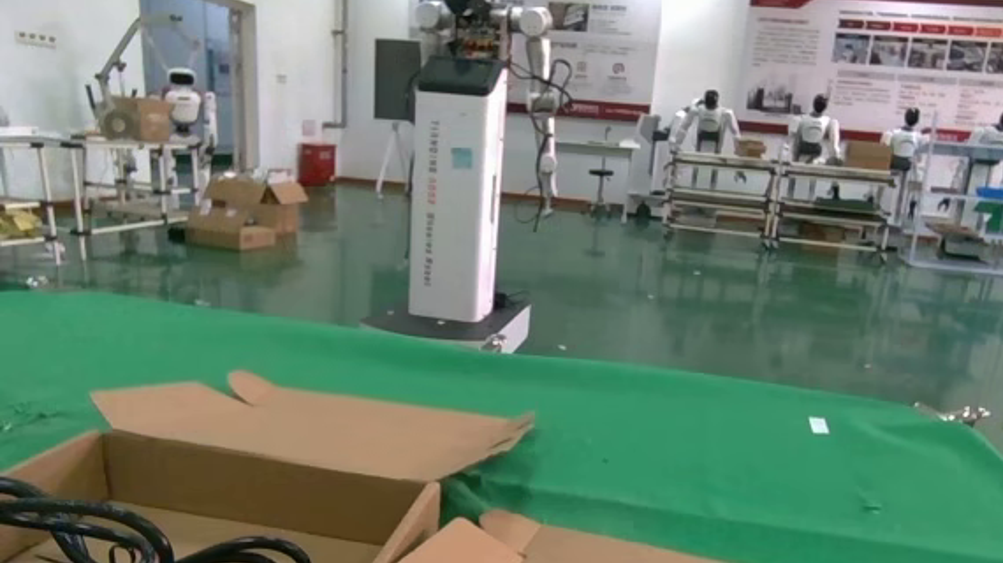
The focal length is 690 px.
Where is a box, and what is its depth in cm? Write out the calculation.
Location: (866, 153)
Edge pixels: (847, 152), (891, 158)
Size in the image = sqrt((891 - 847)^2 + (158 - 152)^2) = 44 px
Actual size: about 33.9 cm
Distance = focal length * actual size / size in the image = 690 * 33.9 / 44 = 531.6 cm
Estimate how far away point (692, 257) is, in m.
5.175
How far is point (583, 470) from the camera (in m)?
0.576
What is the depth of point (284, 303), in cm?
360.5
